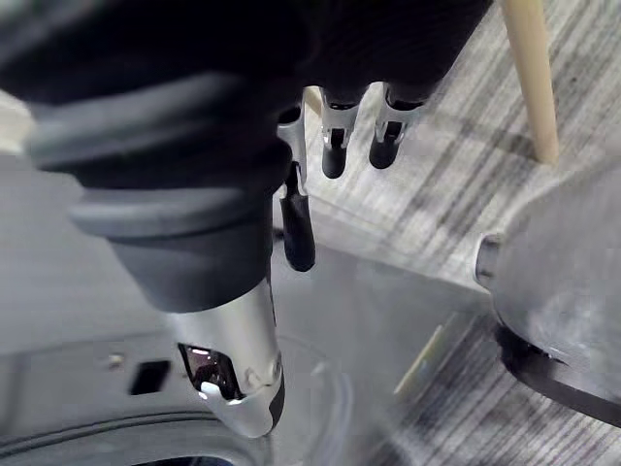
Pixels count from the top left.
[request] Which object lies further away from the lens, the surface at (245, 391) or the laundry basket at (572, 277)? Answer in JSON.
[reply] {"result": "laundry basket at (572, 277)"}
